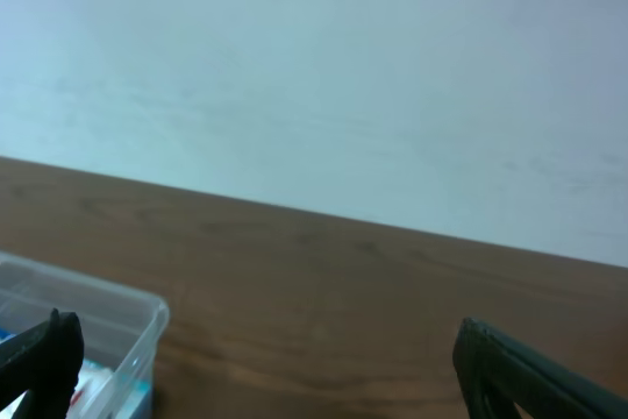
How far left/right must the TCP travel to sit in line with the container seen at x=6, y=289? 7.9 in left.
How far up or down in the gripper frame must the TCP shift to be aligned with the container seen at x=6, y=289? 4.1 in down.
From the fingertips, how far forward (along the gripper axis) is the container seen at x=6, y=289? Around 6.4 in.
